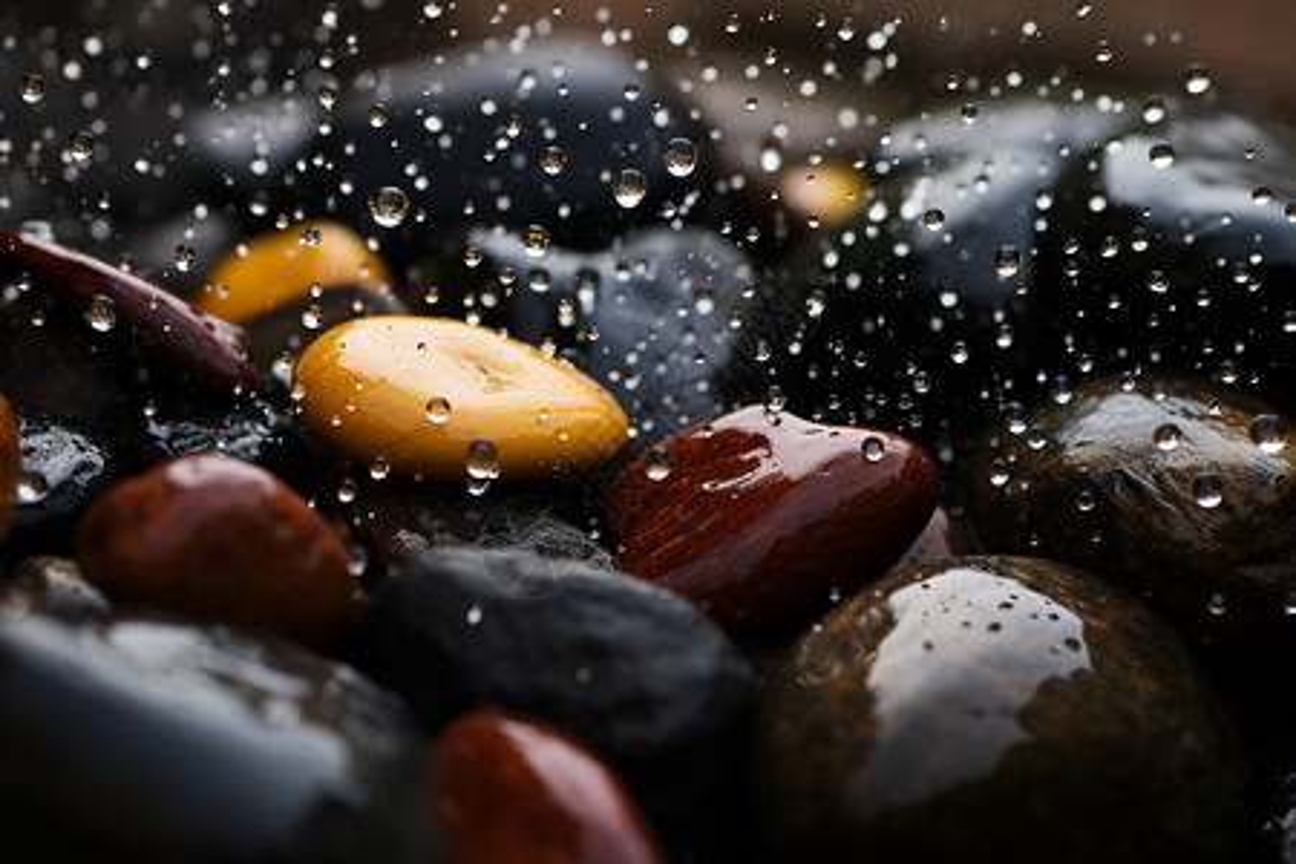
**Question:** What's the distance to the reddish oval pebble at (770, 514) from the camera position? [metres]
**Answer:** 0.218 meters

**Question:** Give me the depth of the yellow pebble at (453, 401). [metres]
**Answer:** 0.227 meters

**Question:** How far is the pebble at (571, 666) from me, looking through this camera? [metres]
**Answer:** 0.183 meters

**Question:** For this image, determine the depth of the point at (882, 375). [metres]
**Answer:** 0.271 meters

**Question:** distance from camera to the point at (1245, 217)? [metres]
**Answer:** 0.254 meters

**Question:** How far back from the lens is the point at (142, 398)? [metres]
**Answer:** 0.235 meters

